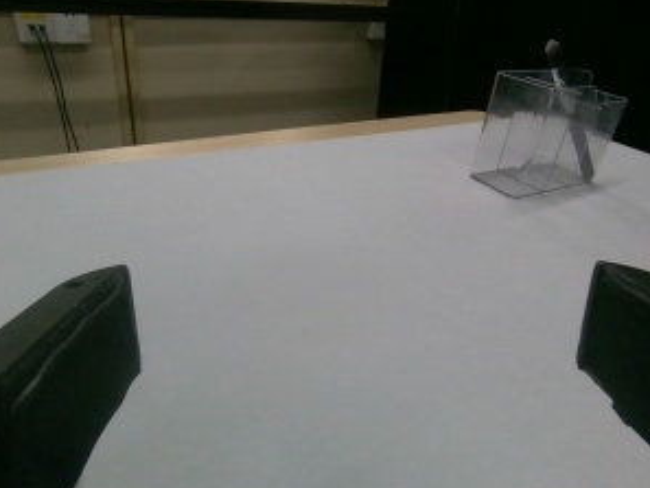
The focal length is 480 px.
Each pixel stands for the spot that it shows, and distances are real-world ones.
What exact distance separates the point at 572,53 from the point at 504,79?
881mm

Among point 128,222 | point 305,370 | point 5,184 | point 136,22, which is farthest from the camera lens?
point 136,22

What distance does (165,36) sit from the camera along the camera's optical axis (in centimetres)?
142.4

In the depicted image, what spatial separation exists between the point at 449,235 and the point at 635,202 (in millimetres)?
226

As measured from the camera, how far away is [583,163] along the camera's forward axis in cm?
46.7

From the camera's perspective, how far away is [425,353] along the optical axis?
25.4 cm

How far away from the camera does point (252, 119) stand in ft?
5.695

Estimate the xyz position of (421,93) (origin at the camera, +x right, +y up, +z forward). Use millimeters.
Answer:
(300, 473, 1504)

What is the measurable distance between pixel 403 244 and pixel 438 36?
1273mm

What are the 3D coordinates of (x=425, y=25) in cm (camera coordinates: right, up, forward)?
(29.1, 63.6, 139.5)

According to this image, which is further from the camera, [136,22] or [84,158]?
[136,22]

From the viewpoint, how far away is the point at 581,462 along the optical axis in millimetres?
207

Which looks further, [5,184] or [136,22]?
[136,22]

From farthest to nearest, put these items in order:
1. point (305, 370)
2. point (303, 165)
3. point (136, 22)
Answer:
point (136, 22) > point (303, 165) > point (305, 370)

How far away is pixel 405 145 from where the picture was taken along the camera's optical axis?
52.9 centimetres

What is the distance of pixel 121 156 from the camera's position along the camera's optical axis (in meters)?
0.489

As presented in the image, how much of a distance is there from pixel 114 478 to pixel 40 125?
140.8 centimetres

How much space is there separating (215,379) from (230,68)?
154.4cm

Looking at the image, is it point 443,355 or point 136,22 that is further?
point 136,22

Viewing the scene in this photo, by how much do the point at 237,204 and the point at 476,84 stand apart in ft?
4.105

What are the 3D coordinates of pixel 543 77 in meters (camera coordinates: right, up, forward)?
(0.210, 0.160, 0.463)

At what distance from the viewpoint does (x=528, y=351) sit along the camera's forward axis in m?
0.265

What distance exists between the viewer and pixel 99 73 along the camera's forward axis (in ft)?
4.441
